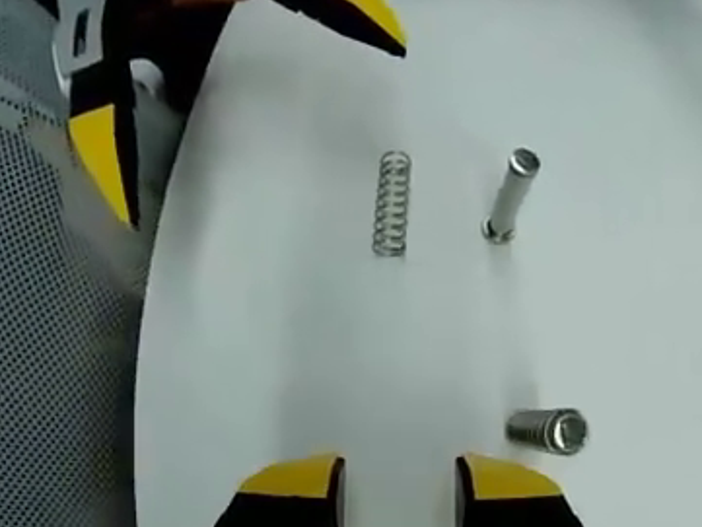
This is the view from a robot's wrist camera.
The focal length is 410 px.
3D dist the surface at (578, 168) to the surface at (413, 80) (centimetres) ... 11.3
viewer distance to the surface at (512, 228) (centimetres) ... 18.1
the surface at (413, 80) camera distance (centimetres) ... 23.8
